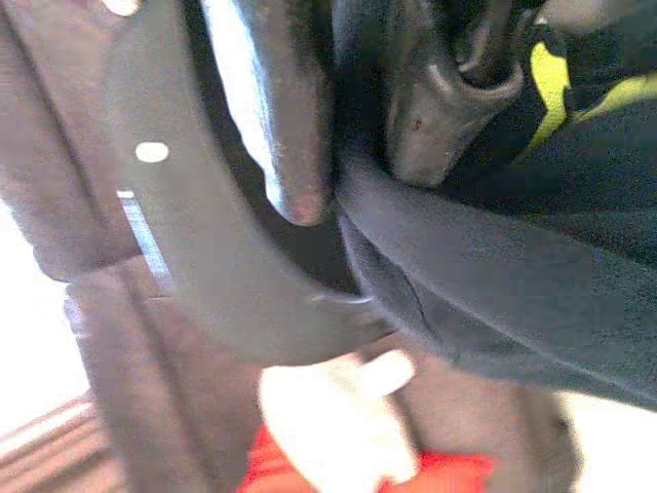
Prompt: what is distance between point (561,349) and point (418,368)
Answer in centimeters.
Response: It comes to 63.6 centimeters.

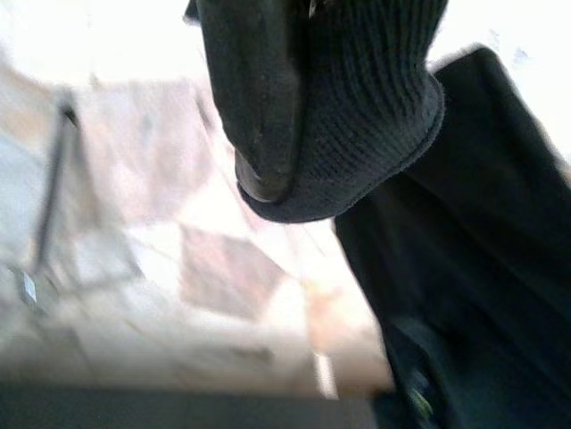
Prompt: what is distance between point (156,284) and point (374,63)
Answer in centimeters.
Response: It comes to 100.2 centimeters.

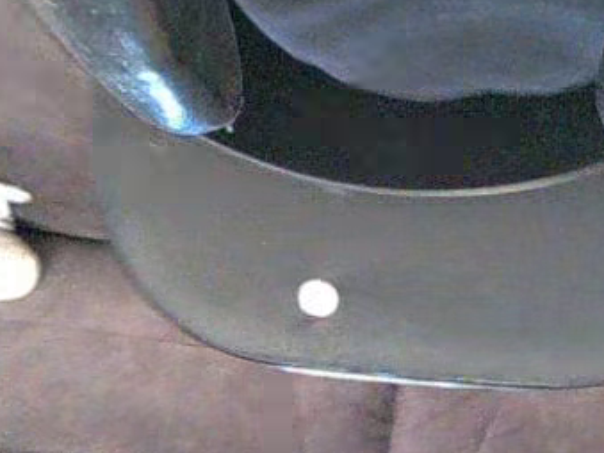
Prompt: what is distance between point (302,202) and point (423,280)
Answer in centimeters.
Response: It comes to 8.3 centimeters.

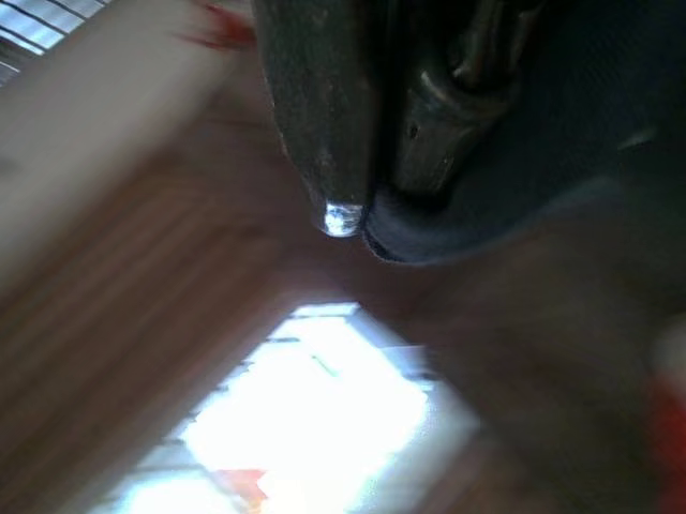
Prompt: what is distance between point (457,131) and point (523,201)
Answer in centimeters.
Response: It comes to 2.0 centimeters.

